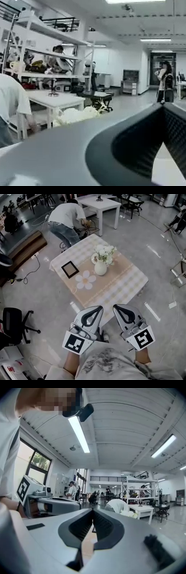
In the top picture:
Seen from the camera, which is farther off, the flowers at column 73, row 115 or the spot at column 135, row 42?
the spot at column 135, row 42
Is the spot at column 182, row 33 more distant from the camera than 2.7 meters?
yes
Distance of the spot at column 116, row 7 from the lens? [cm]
about 319.9 centimeters
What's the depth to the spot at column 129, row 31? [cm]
about 430.4 centimeters
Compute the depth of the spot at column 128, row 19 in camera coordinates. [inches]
about 146.0 inches
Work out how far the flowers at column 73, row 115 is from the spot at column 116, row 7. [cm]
about 357.9 centimeters
